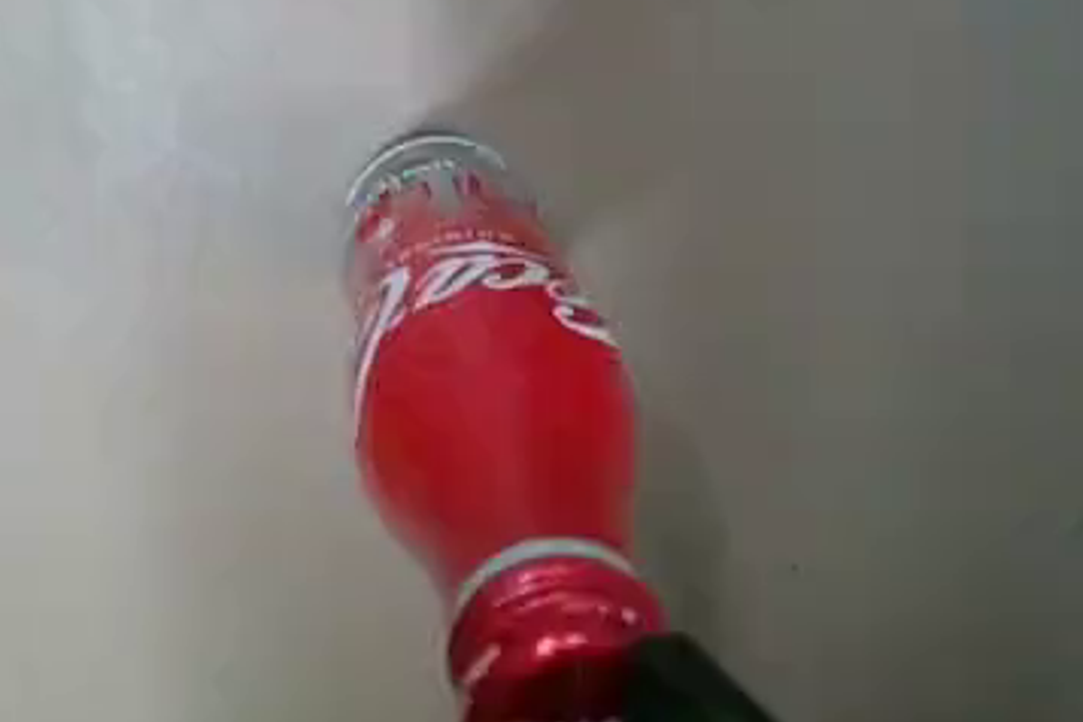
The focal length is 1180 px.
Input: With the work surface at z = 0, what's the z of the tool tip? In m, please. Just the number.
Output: 0.171
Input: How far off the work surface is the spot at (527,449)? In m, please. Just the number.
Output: 0.135
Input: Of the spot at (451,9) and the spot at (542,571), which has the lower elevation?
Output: spot at (451,9)
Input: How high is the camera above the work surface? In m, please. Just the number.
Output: 0.296
